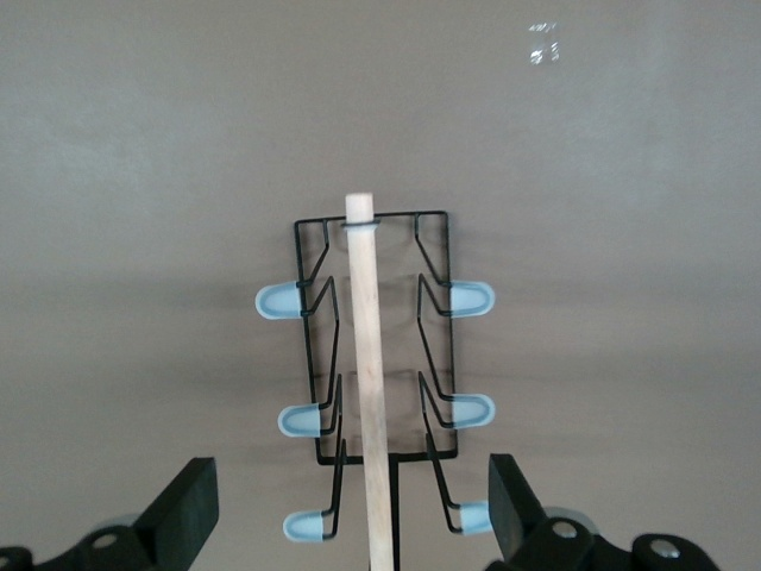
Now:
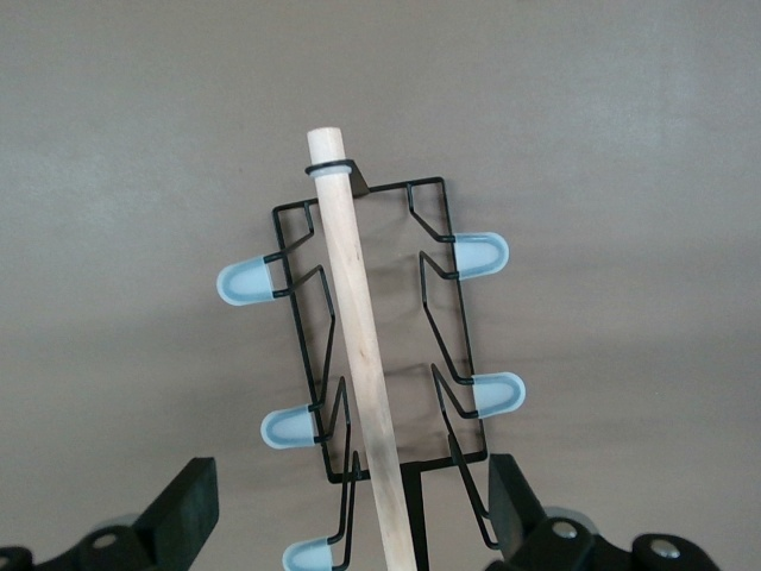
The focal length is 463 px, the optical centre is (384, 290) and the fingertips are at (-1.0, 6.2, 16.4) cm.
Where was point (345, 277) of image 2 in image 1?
[363, 311]
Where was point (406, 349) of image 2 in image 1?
[397, 355]
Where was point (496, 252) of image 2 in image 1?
[484, 299]
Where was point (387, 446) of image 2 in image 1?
[380, 445]
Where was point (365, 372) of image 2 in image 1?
[370, 386]
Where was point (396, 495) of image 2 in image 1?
[383, 483]
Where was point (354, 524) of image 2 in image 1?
[341, 501]
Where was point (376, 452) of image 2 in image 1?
[371, 449]
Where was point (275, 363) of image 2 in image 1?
[281, 355]
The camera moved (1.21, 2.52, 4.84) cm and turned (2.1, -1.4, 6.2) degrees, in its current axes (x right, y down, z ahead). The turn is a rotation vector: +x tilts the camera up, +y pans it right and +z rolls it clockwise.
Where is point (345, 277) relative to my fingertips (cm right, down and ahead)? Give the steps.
Match in image 1: (363, 311)
Lens distortion: small
Without the rotation = (363, 311) rotated by (-2.1, 1.4, -6.2) degrees = (378, 330)
Shift in y = 330 - 277 = 53 px
Pixels from centre = 330 - 290 = 40 px
Depth = (focal length * move down - pixels from centre * move ahead) / shift = (463 * 2.52 - 40 * 4.84) / 53 = (1166.76 - 193.6) / 53 = 973.16 / 53 = 18.4 cm
Right of the camera = (x - centre x) * depth / focal length = (345 - 384) * 18.4 / 463 = -1.5 cm
Down from the camera = (y - centre y) * depth / focal length = (277 - 290) * 18.4 / 463 = -0.5 cm
From the fingertips = (right, down, depth) - fingertips = (-1.5, -0.5, 18.4) - (-1.0, 6.2, 16.4) = (-0.5, -6.7, 2.0) cm
Between the fingers? no
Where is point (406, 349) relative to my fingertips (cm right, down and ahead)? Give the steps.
Match in image 1: (397, 355)
Lens distortion: small
Without the rotation = (397, 355) rotated by (-2.1, 1.4, -6.2) degrees = (416, 370)
Shift in y = 370 - 349 = 21 px
Pixels from centre = 370 - 290 = 80 px
Depth = (focal length * move down - pixels from centre * move ahead) / shift = (463 * 2.52 - 80 * 4.84) / 21 = (1166.76 - 387.2) / 21 = 779.56 / 21 = 37.1 cm
Right of the camera = (x - centre x) * depth / focal length = (406 - 384) * 37.1 / 463 = 1.8 cm
Down from the camera = (y - centre y) * depth / focal length = (349 - 290) * 37.1 / 463 = 4.7 cm
From the fingertips = (right, down, depth) - fingertips = (1.8, 4.7, 37.1) - (-1.0, 6.2, 16.4) = (2.8, -1.5, 20.7) cm
Between the fingers? no
